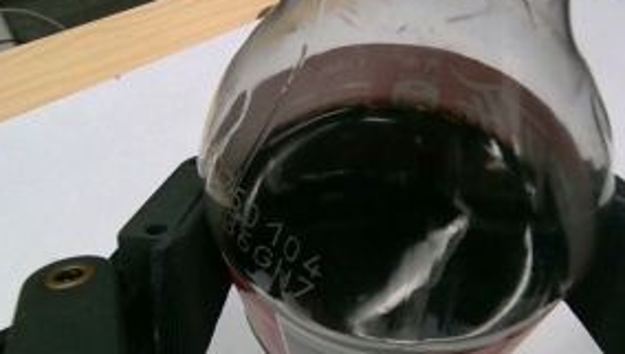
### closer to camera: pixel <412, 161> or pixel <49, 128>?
Pixel <412, 161>

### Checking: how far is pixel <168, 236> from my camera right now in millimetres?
78 millimetres

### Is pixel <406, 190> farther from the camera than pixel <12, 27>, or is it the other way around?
Pixel <12, 27>

